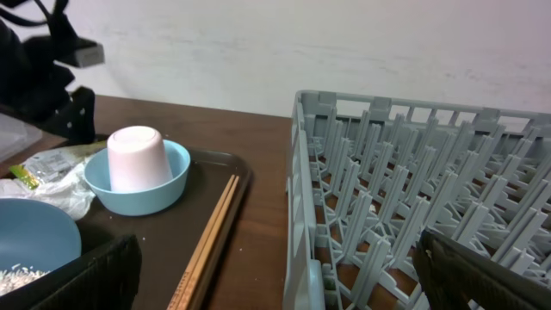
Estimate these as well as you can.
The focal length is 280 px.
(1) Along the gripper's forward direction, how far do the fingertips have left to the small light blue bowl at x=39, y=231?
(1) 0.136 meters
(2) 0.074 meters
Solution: 1
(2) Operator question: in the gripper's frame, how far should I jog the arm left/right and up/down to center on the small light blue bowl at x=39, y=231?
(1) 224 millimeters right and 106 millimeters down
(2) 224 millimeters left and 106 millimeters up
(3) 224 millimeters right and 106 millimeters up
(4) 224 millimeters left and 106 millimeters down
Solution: 4
